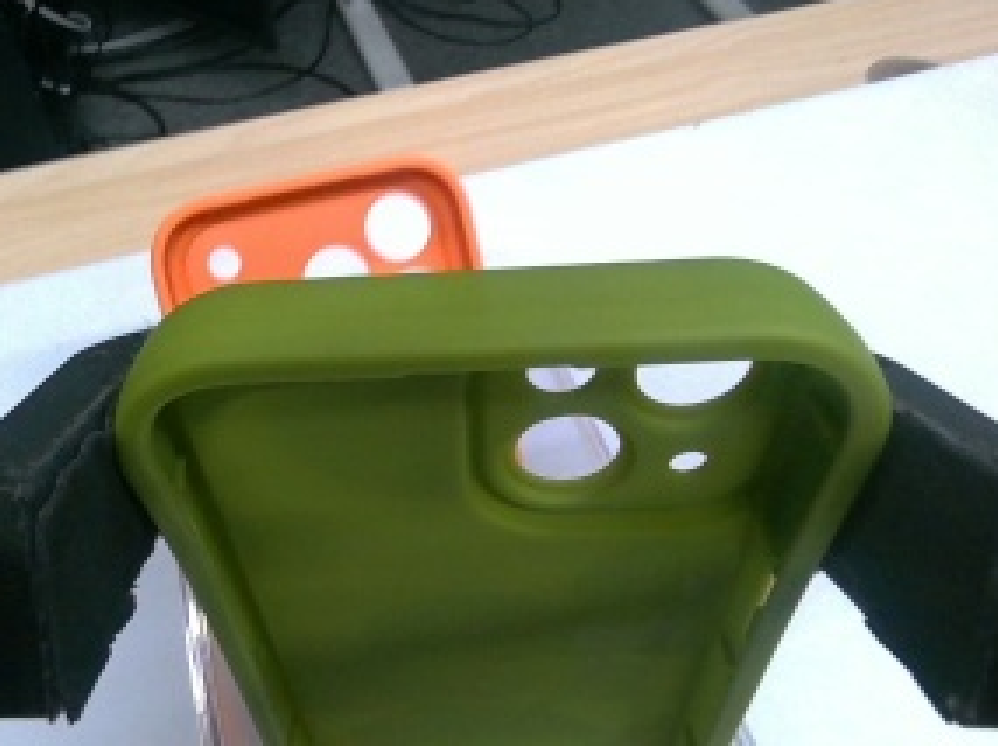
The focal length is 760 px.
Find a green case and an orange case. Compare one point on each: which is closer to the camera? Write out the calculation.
Green case: at (453, 597), depth: about 9.6 cm
Orange case: at (362, 218), depth: about 18.3 cm
Comparison: 9.6 < 18.3
Closer to the camera: green case
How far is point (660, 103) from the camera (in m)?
0.402
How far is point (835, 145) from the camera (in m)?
0.347
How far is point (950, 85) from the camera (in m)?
0.372
